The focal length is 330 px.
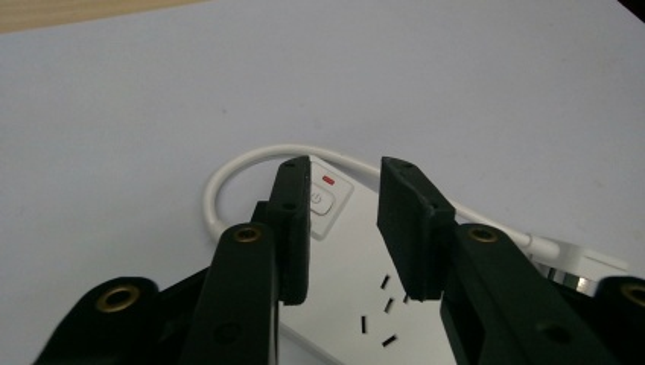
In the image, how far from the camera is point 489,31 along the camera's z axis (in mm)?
318

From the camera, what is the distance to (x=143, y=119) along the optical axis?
211 millimetres

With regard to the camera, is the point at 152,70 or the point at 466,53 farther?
the point at 466,53

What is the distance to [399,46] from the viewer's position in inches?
11.24

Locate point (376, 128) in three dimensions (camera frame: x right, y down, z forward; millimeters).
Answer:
(39, -39, 240)

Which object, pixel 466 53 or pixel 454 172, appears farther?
pixel 466 53

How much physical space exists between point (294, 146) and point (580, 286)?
186 mm

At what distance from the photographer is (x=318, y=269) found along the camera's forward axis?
0.162 m

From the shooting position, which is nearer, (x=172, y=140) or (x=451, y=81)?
(x=172, y=140)

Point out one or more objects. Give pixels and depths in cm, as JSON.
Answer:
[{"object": "rocker switch", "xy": [320, 201], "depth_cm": 17.6}]

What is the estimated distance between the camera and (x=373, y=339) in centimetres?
15.2

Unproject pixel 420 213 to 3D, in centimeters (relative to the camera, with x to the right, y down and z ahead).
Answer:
(2.5, 0.8, 8.3)

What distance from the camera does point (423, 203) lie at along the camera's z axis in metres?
0.083

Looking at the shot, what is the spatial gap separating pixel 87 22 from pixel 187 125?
0.118m

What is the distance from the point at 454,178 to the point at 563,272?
0.084 metres

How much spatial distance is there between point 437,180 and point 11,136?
0.868 ft

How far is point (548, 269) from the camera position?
20.1 cm

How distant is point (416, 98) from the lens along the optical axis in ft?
0.855
